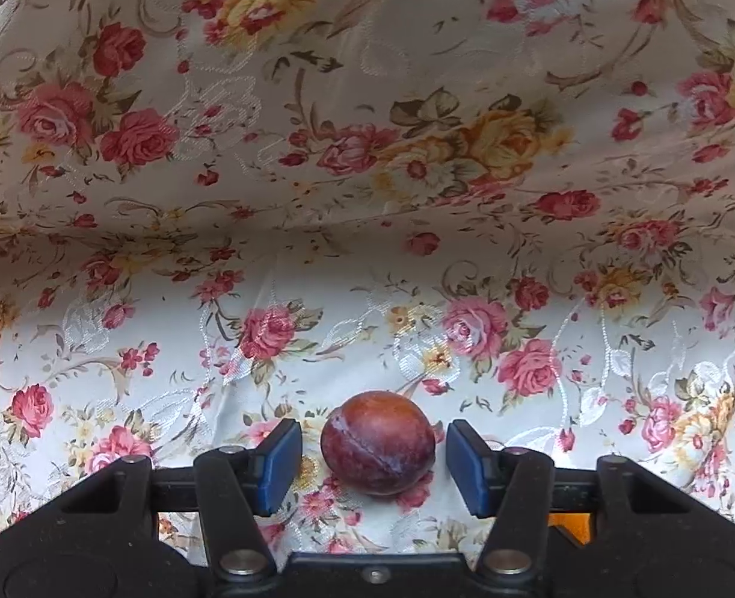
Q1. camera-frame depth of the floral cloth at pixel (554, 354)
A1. 18.2 cm

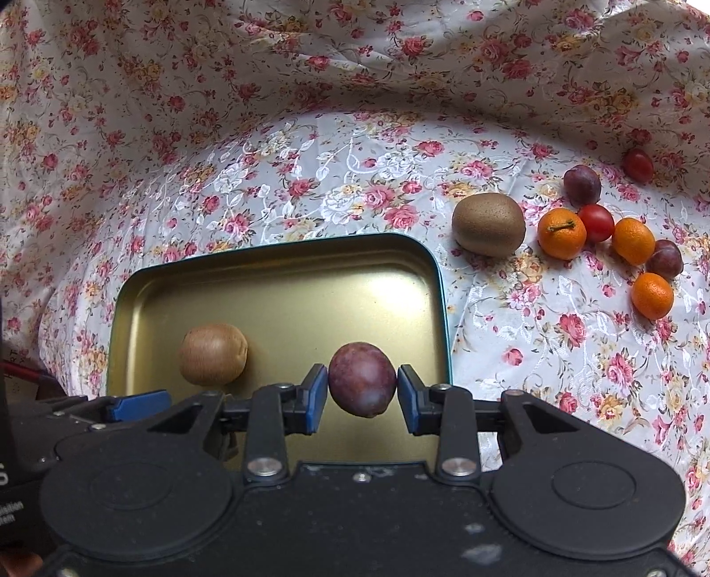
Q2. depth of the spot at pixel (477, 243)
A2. 23.7 cm

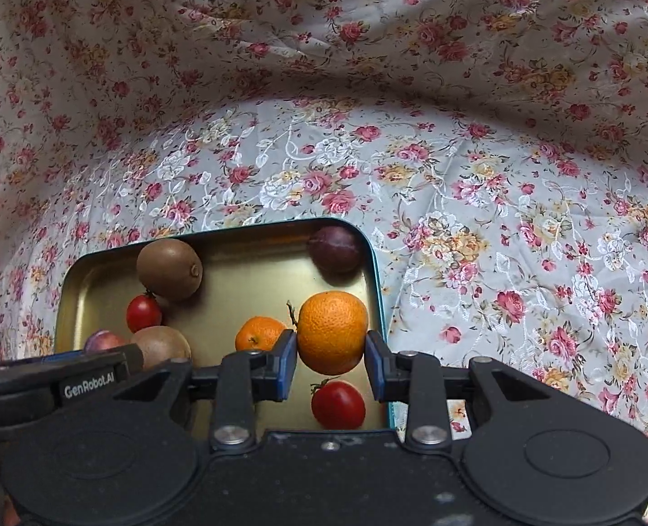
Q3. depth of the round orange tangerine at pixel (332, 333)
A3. 13.6 cm

